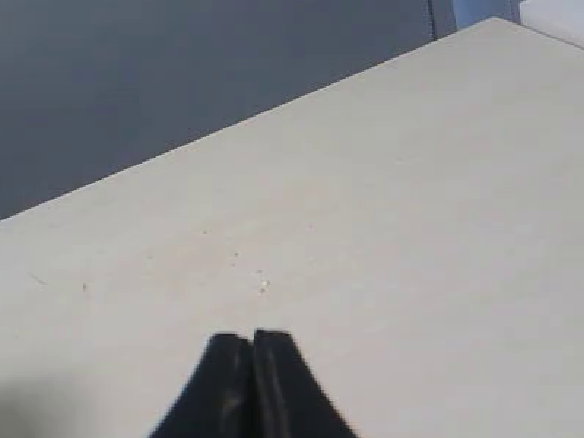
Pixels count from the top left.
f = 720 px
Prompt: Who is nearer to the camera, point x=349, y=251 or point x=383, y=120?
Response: Point x=349, y=251

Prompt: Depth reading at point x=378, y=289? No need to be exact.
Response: 42 centimeters

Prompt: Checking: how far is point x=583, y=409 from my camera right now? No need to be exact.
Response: 32 centimeters

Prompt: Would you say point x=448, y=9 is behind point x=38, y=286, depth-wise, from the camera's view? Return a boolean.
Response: True

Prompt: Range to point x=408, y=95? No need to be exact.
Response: 62 centimeters

